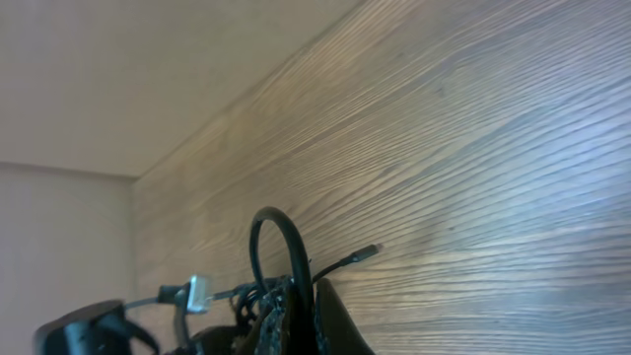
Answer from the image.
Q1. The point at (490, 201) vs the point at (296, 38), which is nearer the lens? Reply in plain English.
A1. The point at (490, 201), by the look of it.

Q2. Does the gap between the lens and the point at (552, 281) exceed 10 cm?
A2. yes

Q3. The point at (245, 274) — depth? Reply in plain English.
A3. I'd estimate 59.9 cm.

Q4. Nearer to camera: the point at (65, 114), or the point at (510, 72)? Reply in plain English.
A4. The point at (510, 72) is closer.

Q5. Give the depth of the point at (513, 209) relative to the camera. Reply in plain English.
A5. Approximately 32.8 cm.

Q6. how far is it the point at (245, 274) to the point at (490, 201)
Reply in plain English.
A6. roughly 43.7 cm

